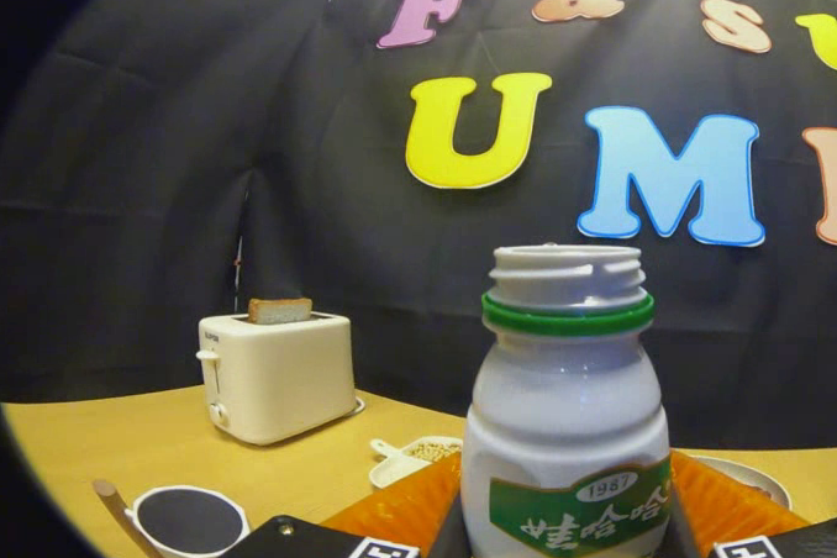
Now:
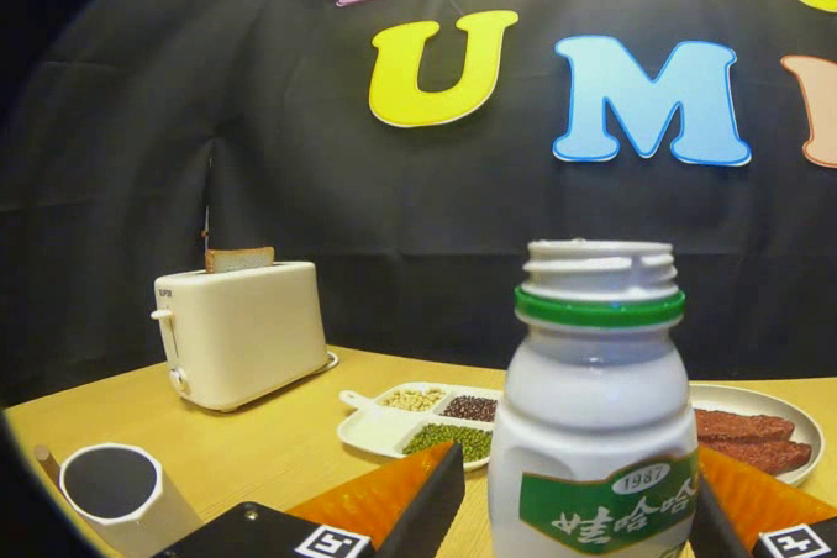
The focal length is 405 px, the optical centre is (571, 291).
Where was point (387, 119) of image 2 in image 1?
[423, 178]
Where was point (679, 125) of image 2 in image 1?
[698, 204]
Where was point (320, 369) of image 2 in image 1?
[349, 413]
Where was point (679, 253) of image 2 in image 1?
[688, 327]
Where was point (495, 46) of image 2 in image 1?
[528, 110]
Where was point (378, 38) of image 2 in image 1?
[416, 90]
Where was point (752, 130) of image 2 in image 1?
[768, 209]
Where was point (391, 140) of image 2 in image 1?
[427, 198]
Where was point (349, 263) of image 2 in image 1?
[381, 315]
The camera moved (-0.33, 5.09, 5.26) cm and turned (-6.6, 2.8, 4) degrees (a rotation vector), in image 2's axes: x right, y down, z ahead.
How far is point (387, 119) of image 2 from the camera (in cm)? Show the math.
Same point in image 1: (423, 178)
Lens distortion: too large to triangulate
Depth ≈ 65.0 cm
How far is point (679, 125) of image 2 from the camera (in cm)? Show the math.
Same point in image 1: (698, 204)
Lens distortion: too large to triangulate
Depth ≈ 62.5 cm
